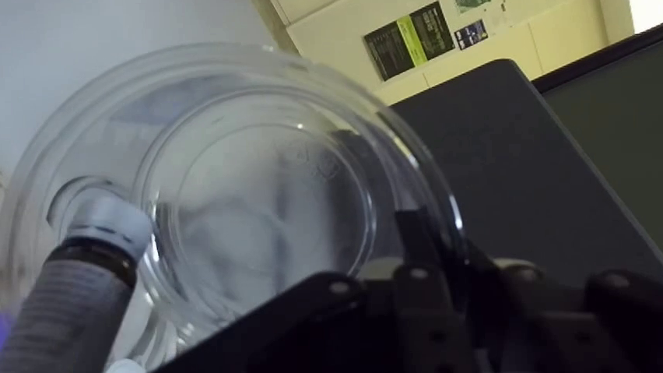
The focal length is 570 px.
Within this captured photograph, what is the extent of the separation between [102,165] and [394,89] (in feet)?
17.304

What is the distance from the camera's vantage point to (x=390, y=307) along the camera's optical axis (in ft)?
0.406

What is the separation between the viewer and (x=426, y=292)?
0.394 ft

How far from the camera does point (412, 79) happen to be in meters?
5.304

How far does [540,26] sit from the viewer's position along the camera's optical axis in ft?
16.914

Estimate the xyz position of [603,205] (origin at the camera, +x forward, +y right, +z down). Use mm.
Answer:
(793, 375, 26)

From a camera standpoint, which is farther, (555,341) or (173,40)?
(173,40)

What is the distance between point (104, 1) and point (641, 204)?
120.0cm

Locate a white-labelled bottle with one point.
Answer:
(50, 363)

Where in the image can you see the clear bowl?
(236, 109)

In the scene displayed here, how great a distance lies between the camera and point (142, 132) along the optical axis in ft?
0.603

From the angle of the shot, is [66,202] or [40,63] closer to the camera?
[66,202]

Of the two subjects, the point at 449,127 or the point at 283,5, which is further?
the point at 283,5

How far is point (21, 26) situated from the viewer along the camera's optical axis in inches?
15.18

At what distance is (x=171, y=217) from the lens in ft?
0.617

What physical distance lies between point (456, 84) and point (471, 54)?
433.4 cm

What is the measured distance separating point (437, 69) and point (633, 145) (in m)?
4.057

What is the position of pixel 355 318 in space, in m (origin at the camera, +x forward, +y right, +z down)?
(0.117, 0.005, 0.027)

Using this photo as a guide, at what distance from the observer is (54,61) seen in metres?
0.404
